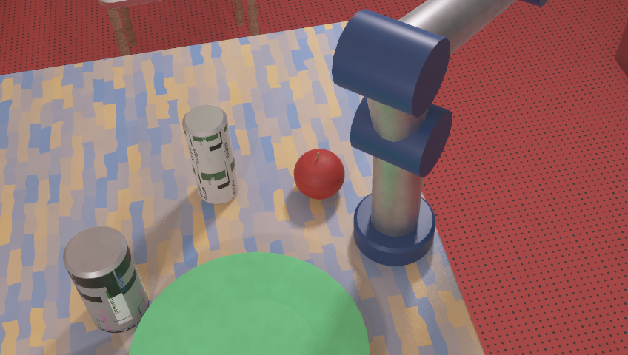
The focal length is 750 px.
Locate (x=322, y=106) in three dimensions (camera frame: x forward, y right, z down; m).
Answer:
(1.081, 0.012, -0.103)

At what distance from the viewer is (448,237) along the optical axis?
6.653ft

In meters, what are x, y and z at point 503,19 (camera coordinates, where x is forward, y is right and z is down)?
(2.621, 0.659, -0.550)

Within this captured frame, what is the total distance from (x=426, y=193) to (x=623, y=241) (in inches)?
21.00

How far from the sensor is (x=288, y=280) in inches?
34.54

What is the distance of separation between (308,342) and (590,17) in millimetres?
2155

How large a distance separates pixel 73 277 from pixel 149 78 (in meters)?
0.439

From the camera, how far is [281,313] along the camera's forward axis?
2.817 feet

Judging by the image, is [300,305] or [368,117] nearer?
[368,117]

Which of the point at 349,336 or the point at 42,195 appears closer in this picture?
the point at 349,336

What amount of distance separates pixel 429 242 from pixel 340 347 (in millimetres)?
169

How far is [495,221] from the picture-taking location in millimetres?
2058

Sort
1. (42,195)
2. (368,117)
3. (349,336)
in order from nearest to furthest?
(368,117)
(349,336)
(42,195)

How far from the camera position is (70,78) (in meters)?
1.139

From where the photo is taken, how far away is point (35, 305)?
2.892ft

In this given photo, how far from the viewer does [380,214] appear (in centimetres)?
86.5

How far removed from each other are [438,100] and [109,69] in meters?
1.413

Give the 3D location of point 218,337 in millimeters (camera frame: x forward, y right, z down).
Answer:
(841, -106, 179)

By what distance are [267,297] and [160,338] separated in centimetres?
12.9

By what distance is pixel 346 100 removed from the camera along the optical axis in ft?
3.564

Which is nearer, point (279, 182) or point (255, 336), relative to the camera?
point (255, 336)

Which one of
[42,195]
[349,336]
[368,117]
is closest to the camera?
[368,117]

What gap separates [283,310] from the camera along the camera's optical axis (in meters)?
0.861
